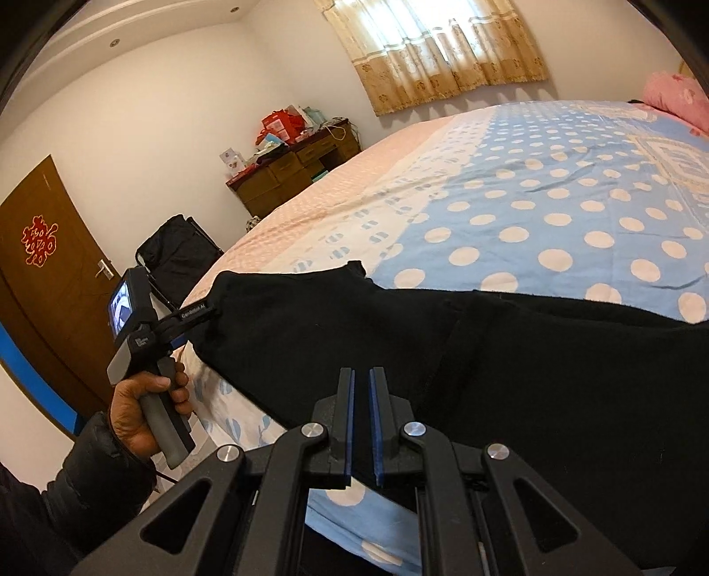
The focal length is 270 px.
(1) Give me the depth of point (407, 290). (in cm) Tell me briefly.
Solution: Point (407, 290) sits 22.1 centimeters from the camera.
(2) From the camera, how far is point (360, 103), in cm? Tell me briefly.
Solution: Seen from the camera, point (360, 103) lies at a depth of 199.3 centimeters.
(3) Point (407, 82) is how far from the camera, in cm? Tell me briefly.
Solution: Point (407, 82) has a depth from the camera of 161.3 centimeters.
